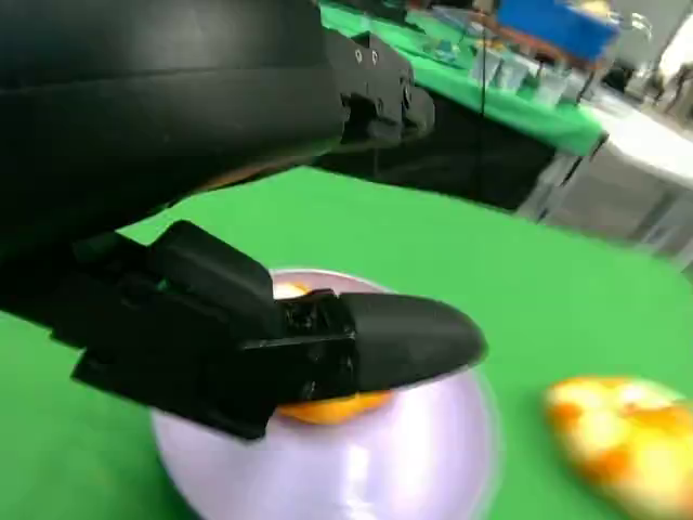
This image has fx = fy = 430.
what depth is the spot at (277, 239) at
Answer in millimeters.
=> about 392 millimeters
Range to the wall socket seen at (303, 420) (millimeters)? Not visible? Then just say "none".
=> none
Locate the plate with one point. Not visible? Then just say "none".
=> (412, 467)
